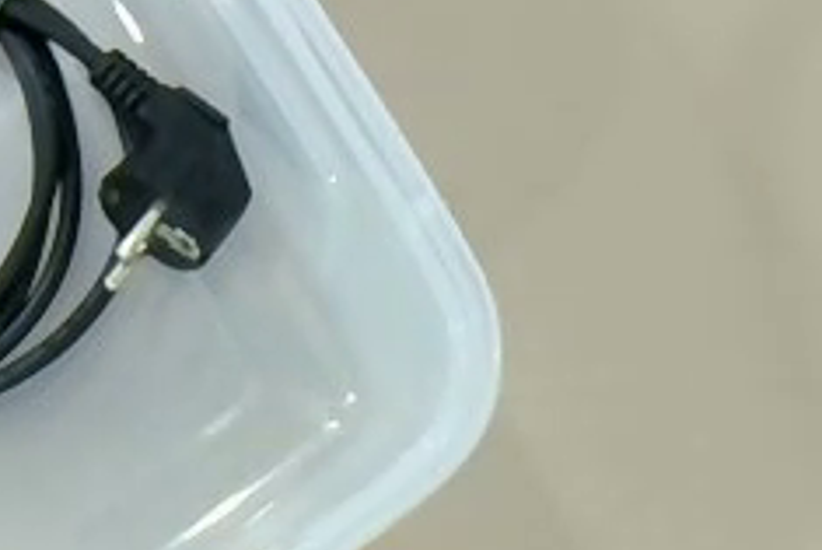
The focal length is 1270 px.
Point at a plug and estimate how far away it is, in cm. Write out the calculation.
Location: (176, 194)
Opposite edges: (168, 86), (179, 268)
Apparent size = sqrt((179 - 168)^2 + (268 - 86)^2) = 182 px
Real size: about 5.1 cm
Distance = focal length * real size / apparent size = 1270 * 5.1 / 182 = 35.6 cm
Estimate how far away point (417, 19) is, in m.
0.40
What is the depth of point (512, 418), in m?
0.39
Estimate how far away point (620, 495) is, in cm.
38.9
